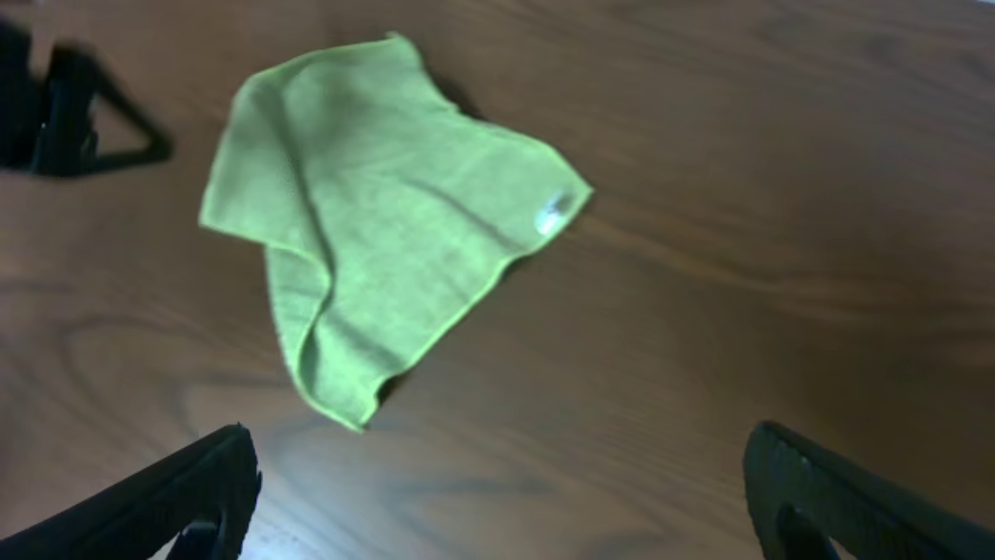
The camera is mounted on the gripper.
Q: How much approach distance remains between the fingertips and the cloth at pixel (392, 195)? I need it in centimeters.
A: 34.4 cm
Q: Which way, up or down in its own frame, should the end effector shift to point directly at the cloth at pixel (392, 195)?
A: down
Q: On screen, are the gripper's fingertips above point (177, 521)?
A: yes
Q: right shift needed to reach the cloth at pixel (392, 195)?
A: no
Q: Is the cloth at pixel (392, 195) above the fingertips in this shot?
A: yes
